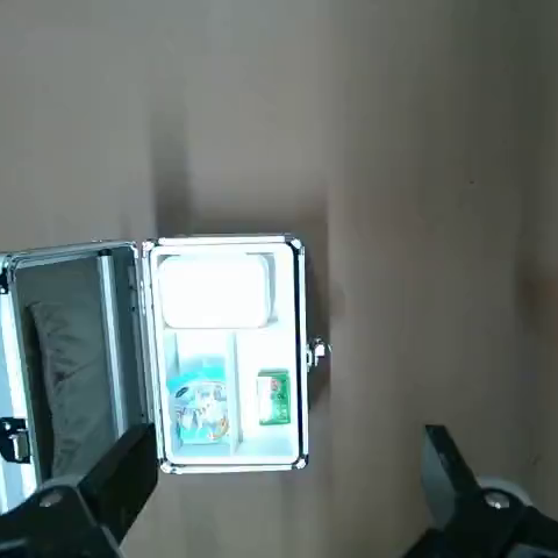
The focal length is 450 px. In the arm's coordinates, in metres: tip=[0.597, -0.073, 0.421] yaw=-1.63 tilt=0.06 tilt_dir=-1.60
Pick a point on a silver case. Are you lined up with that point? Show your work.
Silver case: pixel (227, 356)
Where the gripper would land: (295, 297)
Gap right in the picture ≈ -0.075 m
Gap up in the picture ≈ -0.069 m
Picture right, in the arm's axes = (cos(yaw), sin(yaw)) = (cos(-1.63), sin(-1.63)) = (-0.059, -0.998)
Picture up, in the arm's axes = (-sin(yaw), cos(yaw)) = (0.998, -0.059)
Move = gap right × picture right + gap up × picture up = -0.075 × (-0.059, -0.998) + (-0.069) × (0.998, -0.059) = (-0.064, 0.079) m
Goal = tip + move = (0.597, -0.073) + (-0.064, 0.079) = (0.533, 0.006) m
Length of the move = √((-0.064)² + 0.079²) = 0.102 m
Lined up (within 0.02 m)? 0.102 ≥ 0.02, so no
